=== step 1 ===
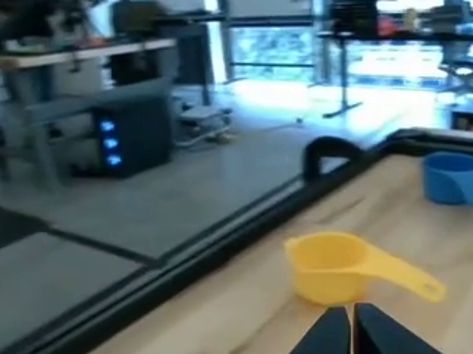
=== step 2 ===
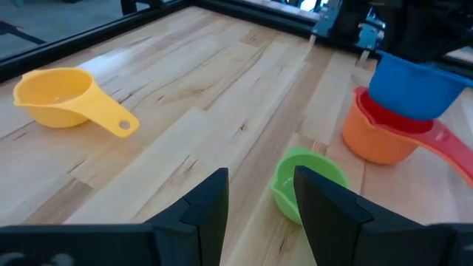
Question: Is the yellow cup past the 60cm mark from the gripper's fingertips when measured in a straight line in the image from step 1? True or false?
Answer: false

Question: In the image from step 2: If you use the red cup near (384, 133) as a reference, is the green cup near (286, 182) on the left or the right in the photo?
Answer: left

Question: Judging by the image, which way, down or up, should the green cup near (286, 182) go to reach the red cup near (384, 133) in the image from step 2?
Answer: up

